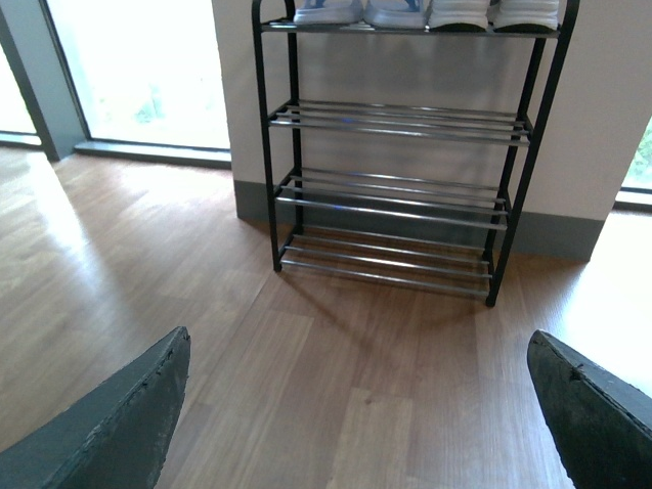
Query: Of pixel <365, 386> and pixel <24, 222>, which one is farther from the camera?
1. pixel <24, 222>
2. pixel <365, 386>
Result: 1
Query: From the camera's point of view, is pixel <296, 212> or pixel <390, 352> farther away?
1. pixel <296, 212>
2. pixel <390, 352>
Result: 1
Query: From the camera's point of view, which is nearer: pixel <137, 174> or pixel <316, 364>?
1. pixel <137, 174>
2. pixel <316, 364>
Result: 2
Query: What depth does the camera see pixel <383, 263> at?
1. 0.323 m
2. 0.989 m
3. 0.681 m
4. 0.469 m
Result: 2
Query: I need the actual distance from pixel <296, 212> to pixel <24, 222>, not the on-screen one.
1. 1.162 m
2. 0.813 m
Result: 2
